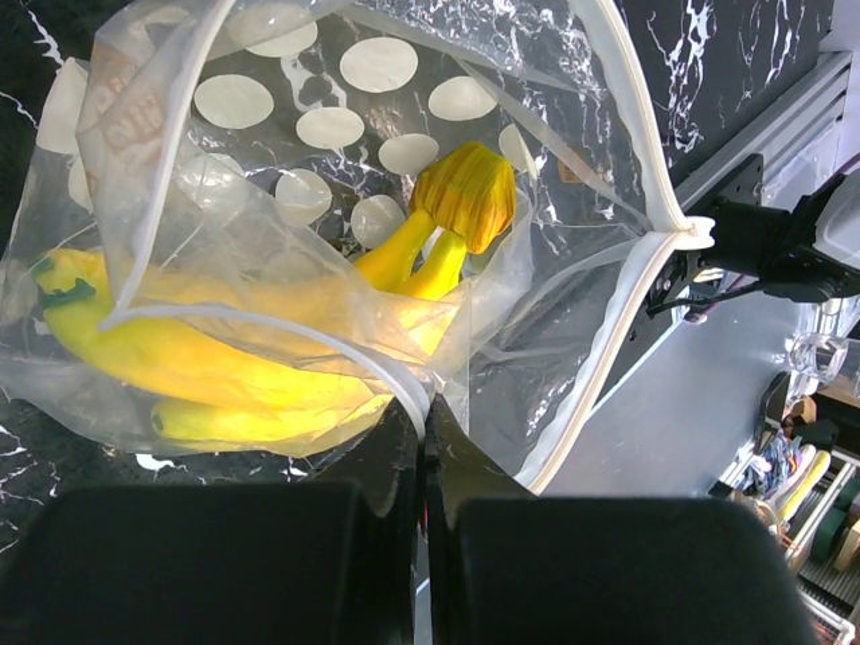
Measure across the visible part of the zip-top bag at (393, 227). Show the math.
True size ~ 23.7 cm
Opposite edges: (24, 191), (669, 255)
Size in the image = sqrt((669 - 24)**2 + (255 - 191)**2) = 648 px
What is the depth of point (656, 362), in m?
0.537
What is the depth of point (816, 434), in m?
3.503
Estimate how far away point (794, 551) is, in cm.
346.0
